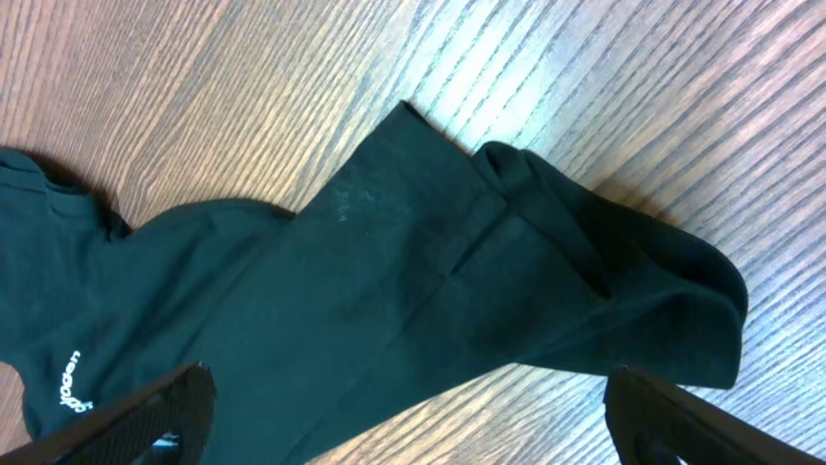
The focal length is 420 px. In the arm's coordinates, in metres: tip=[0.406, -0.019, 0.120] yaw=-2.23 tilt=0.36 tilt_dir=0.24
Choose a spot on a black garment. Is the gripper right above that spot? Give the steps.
Black garment: at (454, 266)
Where the gripper would land: (480, 253)
Error right in the picture: about -0.014 m
Error up in the picture: about -0.008 m
Picture right, in the arm's axes = (cos(yaw), sin(yaw)) = (cos(-2.23), sin(-2.23)) = (-0.612, -0.790)
Picture up, in the arm's axes = (-sin(yaw), cos(yaw)) = (0.790, -0.612)
Move = error right * picture right + error up * picture up = -0.014 * (-0.612, -0.790) + (-0.008) * (0.790, -0.612) = (0.002, 0.016) m
Goal = tip + move = (0.406, -0.019) + (0.002, 0.016) = (0.408, -0.003) m
Distance to move = sqrt(0.002^2 + 0.016^2) = 0.016 m
Lined up (within 0.02 m)? 0.016 < 0.02, so yes
